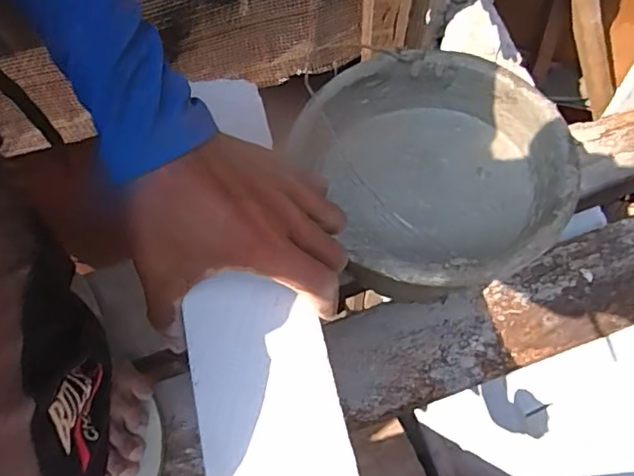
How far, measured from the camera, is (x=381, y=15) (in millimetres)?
807

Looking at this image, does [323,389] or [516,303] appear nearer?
[323,389]

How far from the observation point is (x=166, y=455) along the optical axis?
550mm

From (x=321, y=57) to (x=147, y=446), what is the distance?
647mm

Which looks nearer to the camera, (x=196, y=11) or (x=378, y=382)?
(x=378, y=382)

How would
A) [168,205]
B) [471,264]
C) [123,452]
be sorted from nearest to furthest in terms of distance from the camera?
[168,205] < [471,264] < [123,452]

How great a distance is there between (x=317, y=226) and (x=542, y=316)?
14.86 inches

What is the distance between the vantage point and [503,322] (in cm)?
59.5

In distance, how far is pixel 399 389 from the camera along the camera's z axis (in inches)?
22.60

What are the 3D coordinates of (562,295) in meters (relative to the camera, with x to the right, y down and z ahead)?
(0.273, 0.064, 0.607)

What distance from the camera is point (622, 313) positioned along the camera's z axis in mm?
609

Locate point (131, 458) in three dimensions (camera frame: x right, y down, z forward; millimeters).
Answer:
(-180, 215, 531)

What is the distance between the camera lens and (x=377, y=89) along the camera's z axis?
54.7 centimetres

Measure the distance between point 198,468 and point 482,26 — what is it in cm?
77.1

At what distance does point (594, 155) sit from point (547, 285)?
18.9cm

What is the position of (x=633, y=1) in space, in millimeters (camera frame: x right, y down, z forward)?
(703, -524, 1210)

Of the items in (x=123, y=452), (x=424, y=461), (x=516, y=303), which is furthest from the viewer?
(x=424, y=461)

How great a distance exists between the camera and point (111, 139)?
0.951 ft

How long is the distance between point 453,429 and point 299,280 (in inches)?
73.05

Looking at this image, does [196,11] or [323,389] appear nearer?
[323,389]

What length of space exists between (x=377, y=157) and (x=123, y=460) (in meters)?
0.390

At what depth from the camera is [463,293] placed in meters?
0.609

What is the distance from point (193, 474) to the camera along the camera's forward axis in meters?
0.545
